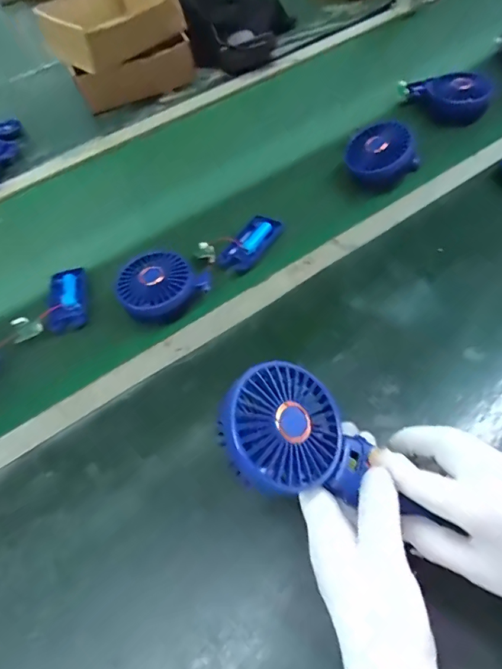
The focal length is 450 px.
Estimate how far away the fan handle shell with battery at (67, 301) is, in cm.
55.2
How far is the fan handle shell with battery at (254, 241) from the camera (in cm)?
57.6
